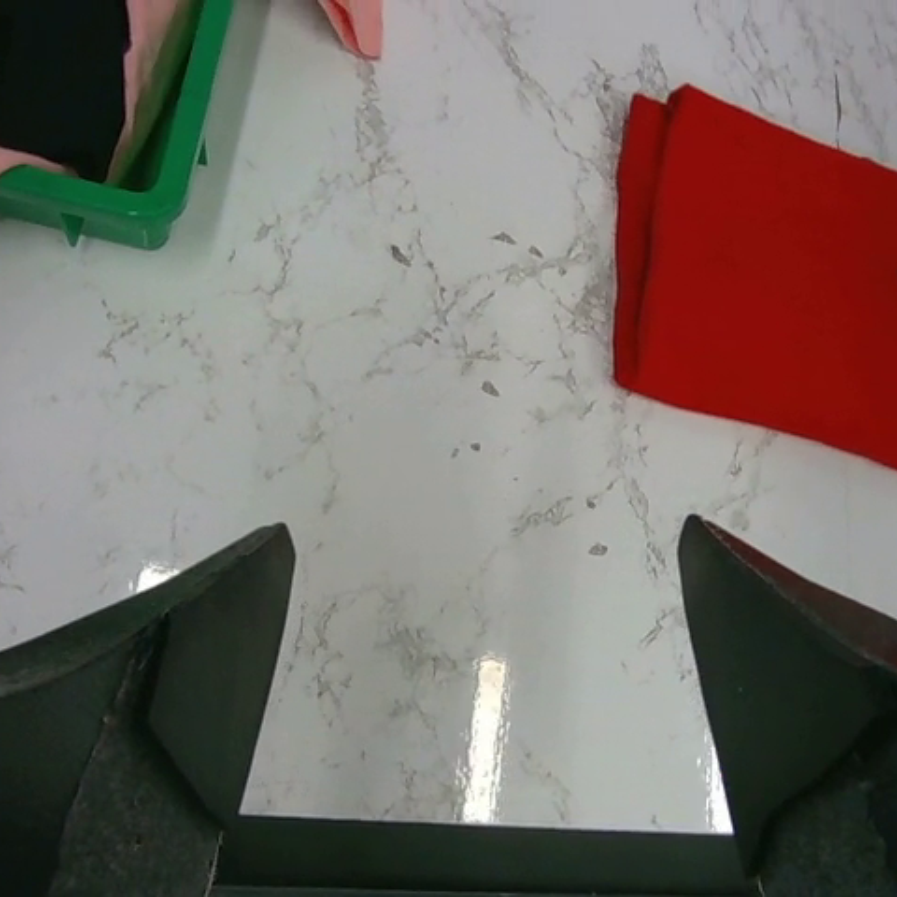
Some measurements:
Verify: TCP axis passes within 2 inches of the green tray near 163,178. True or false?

false

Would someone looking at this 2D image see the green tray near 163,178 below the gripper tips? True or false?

false

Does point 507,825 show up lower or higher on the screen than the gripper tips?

lower

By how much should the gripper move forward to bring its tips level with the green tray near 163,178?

about 0.202 meters

